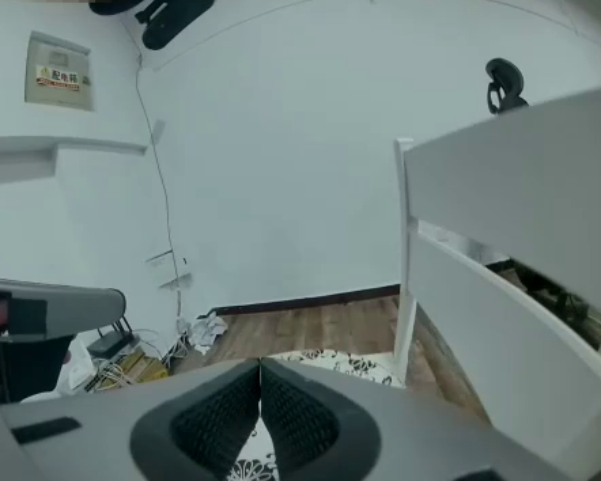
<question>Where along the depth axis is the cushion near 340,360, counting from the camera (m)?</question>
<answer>0.386 meters</answer>
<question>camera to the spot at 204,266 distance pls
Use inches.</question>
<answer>53.8 inches</answer>
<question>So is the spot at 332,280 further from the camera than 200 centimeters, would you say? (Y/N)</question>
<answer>N</answer>
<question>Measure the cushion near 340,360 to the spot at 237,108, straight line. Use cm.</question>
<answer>134.6 centimeters</answer>
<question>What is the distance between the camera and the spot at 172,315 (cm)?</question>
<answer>107.1 centimeters</answer>
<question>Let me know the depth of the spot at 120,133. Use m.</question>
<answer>0.863 meters</answer>
